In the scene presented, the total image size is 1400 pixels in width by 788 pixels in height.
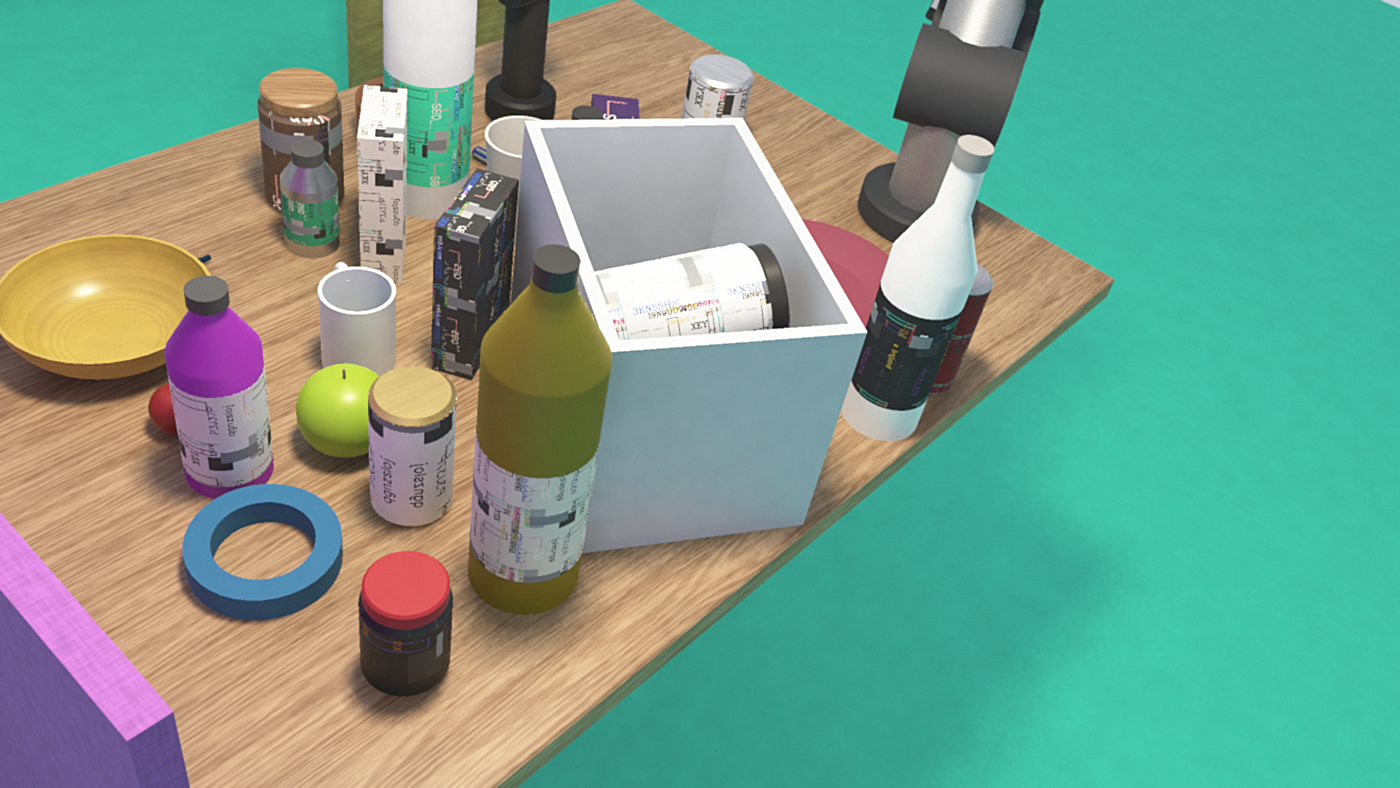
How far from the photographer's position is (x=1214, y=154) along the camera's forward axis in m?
3.513

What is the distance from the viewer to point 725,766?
6.013 feet

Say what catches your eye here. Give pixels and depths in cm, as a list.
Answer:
- mug (358, 329): 106.6 cm

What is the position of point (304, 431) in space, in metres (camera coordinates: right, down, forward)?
(-0.322, 0.031, 1.009)

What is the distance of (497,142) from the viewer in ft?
4.159

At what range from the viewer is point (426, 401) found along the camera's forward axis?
935mm

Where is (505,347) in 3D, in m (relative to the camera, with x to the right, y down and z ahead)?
(-0.126, -0.030, 0.801)

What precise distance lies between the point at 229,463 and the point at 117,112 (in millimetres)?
2167

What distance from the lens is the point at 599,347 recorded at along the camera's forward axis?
2.686 feet

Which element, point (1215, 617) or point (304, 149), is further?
point (1215, 617)

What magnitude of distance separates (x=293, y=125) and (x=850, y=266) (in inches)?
23.32

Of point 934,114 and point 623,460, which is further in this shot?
point 934,114

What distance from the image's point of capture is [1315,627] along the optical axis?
7.332ft

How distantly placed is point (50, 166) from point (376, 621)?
2.208 meters

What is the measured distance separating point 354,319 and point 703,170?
0.341 m

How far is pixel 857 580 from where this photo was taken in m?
2.138

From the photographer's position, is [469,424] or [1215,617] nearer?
[469,424]

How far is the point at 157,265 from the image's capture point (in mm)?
1137
